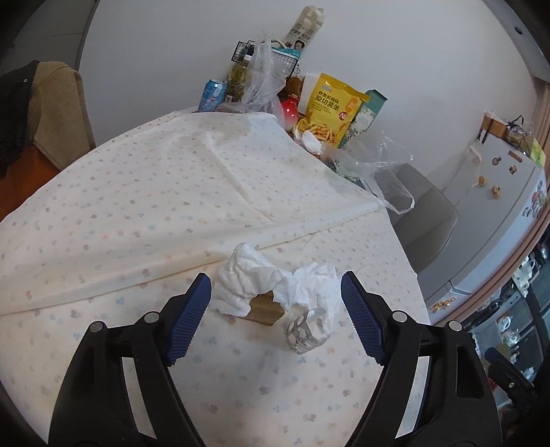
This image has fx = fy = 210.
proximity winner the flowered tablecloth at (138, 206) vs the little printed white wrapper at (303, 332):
The little printed white wrapper.
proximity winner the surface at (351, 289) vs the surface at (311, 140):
The surface at (351, 289).
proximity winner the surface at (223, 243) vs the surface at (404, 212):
The surface at (223, 243).
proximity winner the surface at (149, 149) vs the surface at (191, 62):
The surface at (149, 149).
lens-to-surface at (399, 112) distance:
838 millimeters.
